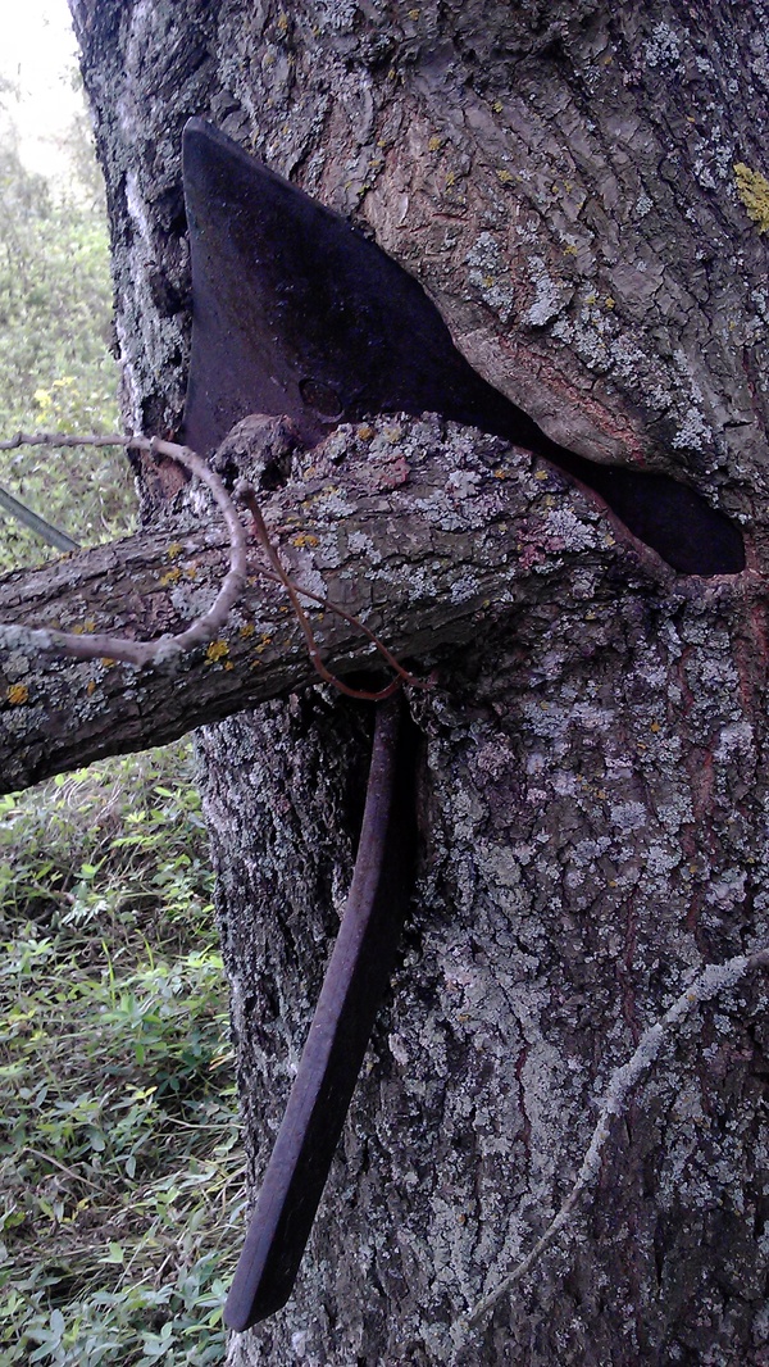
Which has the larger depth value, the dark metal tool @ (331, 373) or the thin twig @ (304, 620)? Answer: The dark metal tool.
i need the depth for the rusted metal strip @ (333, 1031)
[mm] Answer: Roughly 530 mm.
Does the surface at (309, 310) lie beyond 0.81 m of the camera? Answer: No.
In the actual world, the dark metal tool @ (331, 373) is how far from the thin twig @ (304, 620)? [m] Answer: Roughly 0.124 m.
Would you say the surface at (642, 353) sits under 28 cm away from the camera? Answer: No.
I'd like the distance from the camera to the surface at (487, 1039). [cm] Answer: Roughly 55.4 cm.
